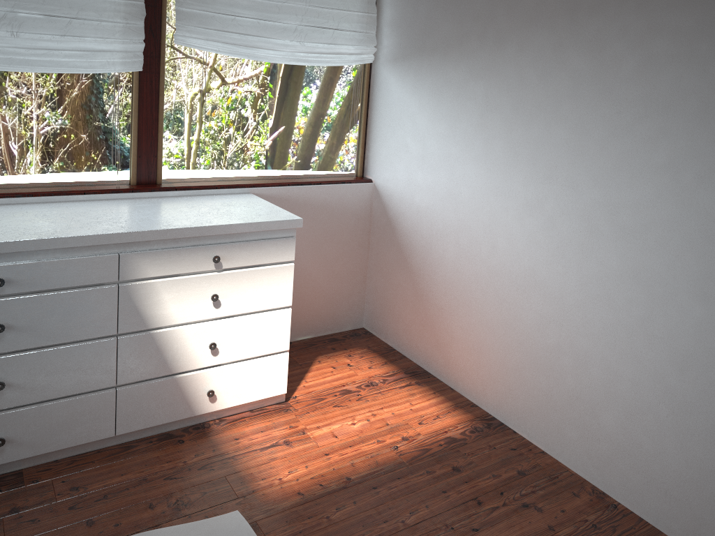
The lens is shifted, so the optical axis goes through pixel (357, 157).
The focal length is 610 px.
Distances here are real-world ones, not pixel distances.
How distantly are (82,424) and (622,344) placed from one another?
81.3 inches

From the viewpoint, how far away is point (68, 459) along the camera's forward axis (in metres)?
2.32

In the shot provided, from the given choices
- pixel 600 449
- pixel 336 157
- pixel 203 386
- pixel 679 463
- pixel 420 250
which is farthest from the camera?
pixel 336 157

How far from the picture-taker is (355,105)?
363cm

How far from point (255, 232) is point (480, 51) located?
1.34 m

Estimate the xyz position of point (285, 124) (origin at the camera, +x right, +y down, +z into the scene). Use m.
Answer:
(-0.40, -0.18, 3.40)

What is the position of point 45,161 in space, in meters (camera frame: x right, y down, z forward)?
(-1.41, 0.02, 2.76)

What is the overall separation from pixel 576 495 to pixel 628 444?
29 centimetres

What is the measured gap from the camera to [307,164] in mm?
3509

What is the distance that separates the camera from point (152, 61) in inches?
116

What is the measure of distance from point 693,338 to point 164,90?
2471 millimetres

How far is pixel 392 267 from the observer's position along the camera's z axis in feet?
11.5

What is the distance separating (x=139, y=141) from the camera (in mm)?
2970

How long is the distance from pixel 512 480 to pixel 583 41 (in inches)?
68.9

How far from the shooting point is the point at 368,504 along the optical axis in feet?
7.19

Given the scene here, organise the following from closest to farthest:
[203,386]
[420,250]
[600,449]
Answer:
[600,449], [203,386], [420,250]

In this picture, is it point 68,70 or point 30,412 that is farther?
point 68,70

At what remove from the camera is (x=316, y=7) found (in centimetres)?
329

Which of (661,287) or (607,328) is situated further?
(607,328)

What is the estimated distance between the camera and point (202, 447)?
2458 millimetres

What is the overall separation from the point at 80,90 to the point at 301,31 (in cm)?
114

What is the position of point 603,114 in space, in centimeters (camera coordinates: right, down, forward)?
(95, -16, 234)

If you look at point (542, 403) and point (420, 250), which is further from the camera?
point (420, 250)
